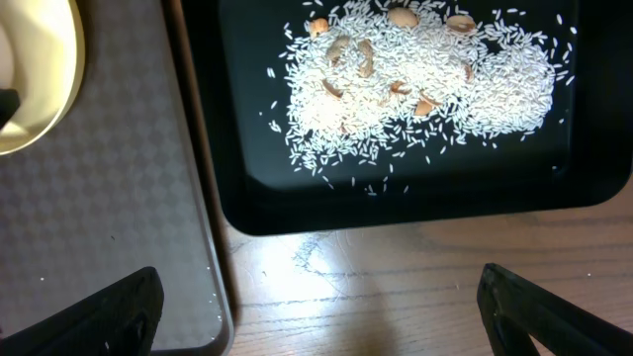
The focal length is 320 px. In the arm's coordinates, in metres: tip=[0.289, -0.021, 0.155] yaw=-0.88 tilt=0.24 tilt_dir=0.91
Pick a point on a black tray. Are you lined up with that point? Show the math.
Black tray: pixel (482, 181)
Going straight down, the gripper lands at: (325, 179)
Offset right in the picture: about 0.123 m
Offset up in the picture: about 0.001 m
Picture right, in the arm's axes = (cos(yaw), sin(yaw)) = (cos(-0.88), sin(-0.88)) = (0.637, -0.771)
Picture up, in the arm's axes = (-sin(yaw), cos(yaw)) = (0.771, 0.637)
Move = offset right * picture right + offset up * picture up = 0.123 * (0.637, -0.771) + 0.001 * (0.771, 0.637) = (0.079, -0.094) m
Goal = tip + move = (0.289, -0.021) + (0.079, -0.094) = (0.368, -0.115) m
Length of the move = sqrt(0.079^2 + (-0.094)^2) = 0.123 m
Lined up (within 0.02 m)? 0.123 >= 0.02, so no
